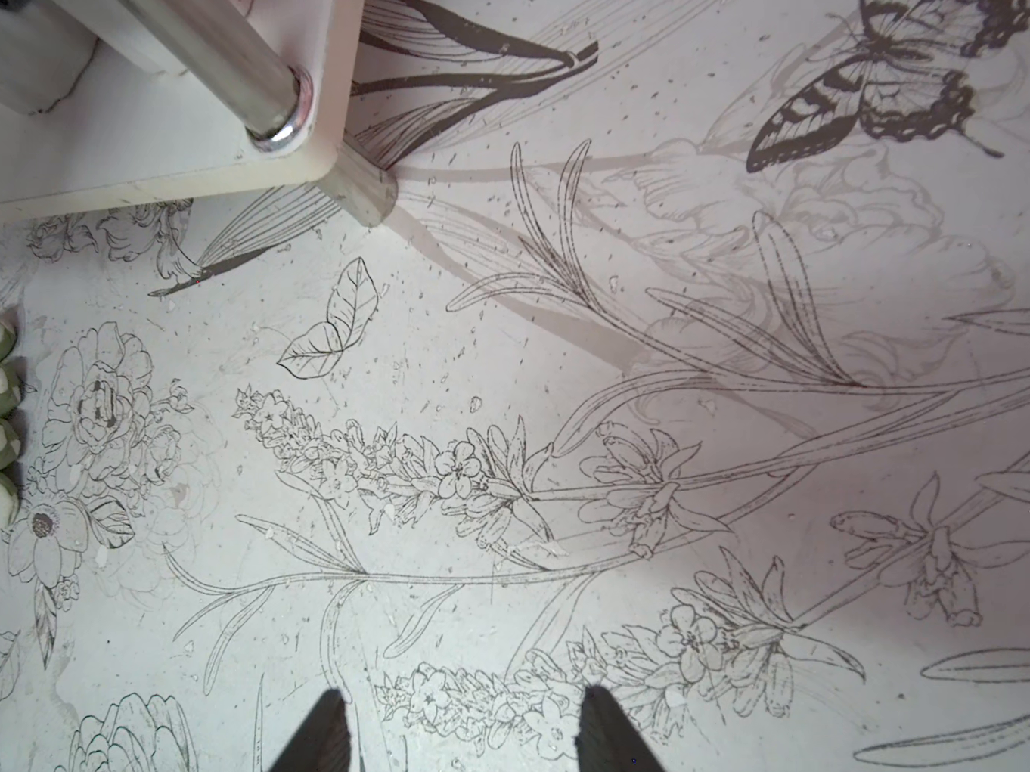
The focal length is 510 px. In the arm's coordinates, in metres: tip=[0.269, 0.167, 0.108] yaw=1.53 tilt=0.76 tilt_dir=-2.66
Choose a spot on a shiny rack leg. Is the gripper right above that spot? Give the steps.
Shiny rack leg: at (218, 55)
Where the gripper would land: (580, 629)
Gap right in the picture ≈ -0.084 m
Gap up in the picture ≈ 0.166 m
Picture right, in the arm's axes = (cos(yaw), sin(yaw)) = (cos(1.53), sin(1.53)) = (0.041, 0.999)
Picture up, in the arm's axes = (-sin(yaw), cos(yaw)) = (-0.999, 0.041)
Move = gap right × picture right + gap up × picture up = -0.084 × (0.041, 0.999) + 0.166 × (-0.999, 0.041) = (-0.169, -0.077) m
Goal = tip + move = (0.269, 0.167) + (-0.169, -0.077) = (0.100, 0.090) m
Distance to move = √((-0.169)² + (-0.077)²) = 0.186 m
Lined up (within 0.02 m)? 0.186 ≥ 0.02, so no
